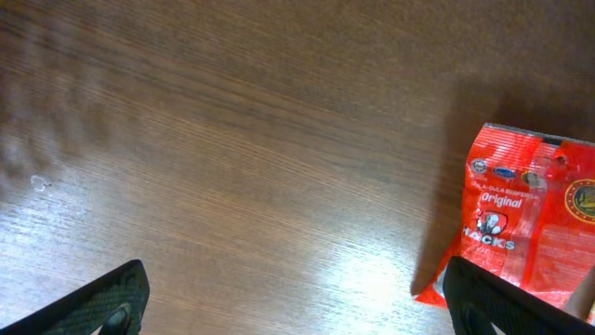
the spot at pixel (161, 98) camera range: 202 mm
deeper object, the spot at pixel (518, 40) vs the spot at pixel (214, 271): The spot at pixel (214, 271)
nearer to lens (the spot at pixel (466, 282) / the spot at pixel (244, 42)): The spot at pixel (466, 282)
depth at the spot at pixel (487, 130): 191 mm
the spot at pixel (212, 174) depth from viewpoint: 222 mm
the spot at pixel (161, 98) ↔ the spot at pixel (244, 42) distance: 68 mm
